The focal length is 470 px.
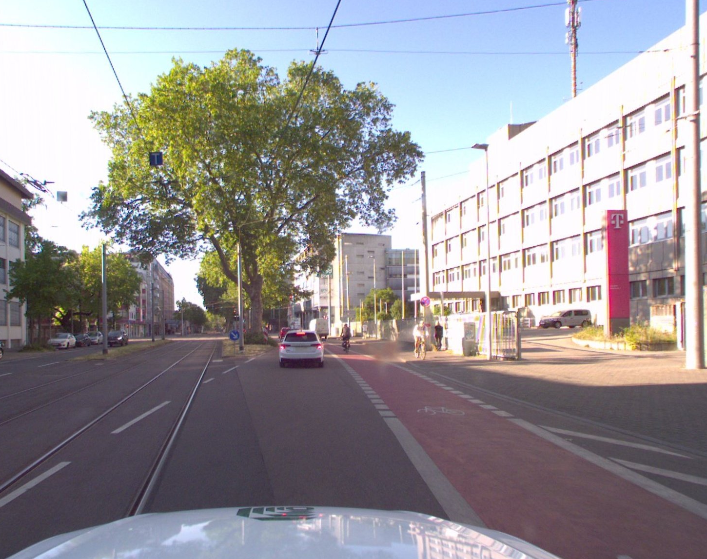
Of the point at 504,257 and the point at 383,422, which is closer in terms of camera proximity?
the point at 383,422

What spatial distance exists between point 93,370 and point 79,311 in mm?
57054

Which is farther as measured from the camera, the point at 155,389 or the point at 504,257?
the point at 504,257

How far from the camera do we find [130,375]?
577 inches

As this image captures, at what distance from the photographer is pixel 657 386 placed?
12.0 m

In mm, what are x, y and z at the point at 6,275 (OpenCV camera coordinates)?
(-31417, -567, 38029)

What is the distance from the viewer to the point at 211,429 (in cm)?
680

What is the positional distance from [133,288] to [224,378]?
4863 centimetres

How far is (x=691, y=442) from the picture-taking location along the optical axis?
6.87 metres

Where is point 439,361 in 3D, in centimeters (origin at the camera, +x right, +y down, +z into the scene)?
(334, 342, 2041)

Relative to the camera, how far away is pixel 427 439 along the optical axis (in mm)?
6529

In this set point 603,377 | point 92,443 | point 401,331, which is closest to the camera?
point 92,443

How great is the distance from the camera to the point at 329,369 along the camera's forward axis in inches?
671

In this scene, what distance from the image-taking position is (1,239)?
3796 cm

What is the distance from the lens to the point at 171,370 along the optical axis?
1650 centimetres

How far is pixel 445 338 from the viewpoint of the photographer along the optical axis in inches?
1107

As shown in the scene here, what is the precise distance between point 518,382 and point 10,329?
43644mm

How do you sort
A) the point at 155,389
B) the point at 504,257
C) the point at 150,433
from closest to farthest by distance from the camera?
the point at 150,433, the point at 155,389, the point at 504,257

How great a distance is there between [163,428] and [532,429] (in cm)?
555

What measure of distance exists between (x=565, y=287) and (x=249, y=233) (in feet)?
119

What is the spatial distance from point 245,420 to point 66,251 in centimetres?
5527

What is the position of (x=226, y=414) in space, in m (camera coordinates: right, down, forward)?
(-2.28, 2.36, 7.97)

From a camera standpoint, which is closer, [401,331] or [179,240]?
[179,240]
